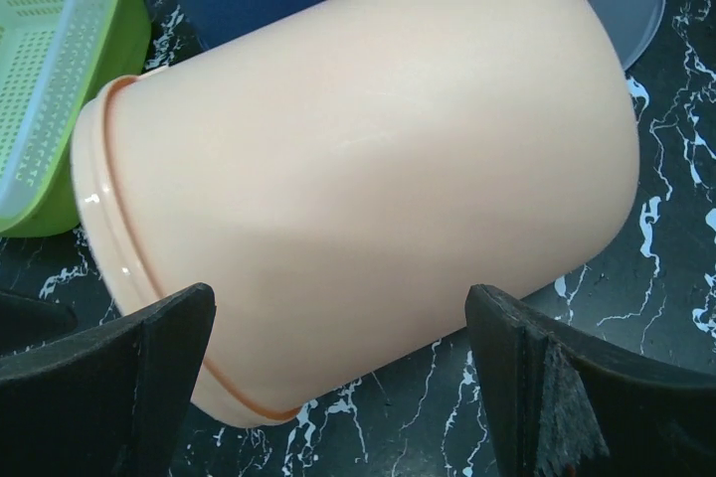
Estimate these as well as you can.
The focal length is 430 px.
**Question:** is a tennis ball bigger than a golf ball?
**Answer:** yes, a tennis ball is bigger than a golf ball.

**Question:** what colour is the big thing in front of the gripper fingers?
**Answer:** pale peach

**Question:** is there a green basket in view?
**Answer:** yes, there's a green one in the top left corner.

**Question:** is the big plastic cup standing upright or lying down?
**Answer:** it's lying on its side.

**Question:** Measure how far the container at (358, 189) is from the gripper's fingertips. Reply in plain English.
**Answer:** About 5.2 cm straight-line.

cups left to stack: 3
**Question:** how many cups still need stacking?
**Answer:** 3 cups

